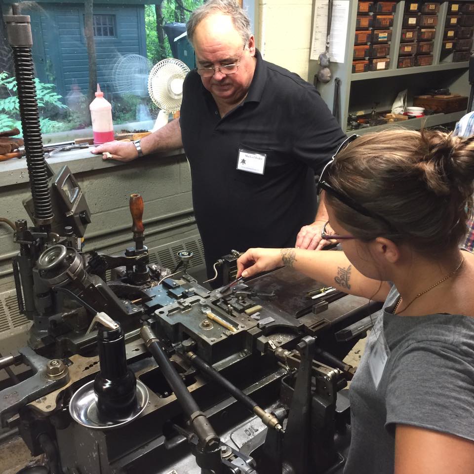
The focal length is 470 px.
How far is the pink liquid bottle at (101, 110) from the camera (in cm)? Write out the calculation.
Edges: (97, 84), (104, 143)
Physical span ≈ 32.6 cm
Span in pixels = √((104 - 97)² + (143 - 84)²) = 59 px
Depth = focal length · physical span / span in pixels = 470 · 32.6 / 59 = 259.7 cm
